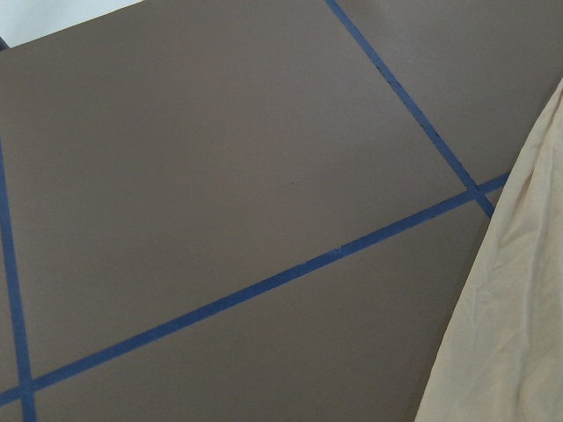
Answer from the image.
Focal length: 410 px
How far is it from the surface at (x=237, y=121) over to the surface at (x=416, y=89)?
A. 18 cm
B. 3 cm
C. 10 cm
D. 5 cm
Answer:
A. 18 cm
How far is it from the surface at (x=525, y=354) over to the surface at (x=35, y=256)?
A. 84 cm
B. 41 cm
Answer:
B. 41 cm
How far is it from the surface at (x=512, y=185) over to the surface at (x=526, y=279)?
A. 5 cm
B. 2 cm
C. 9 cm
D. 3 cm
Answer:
C. 9 cm
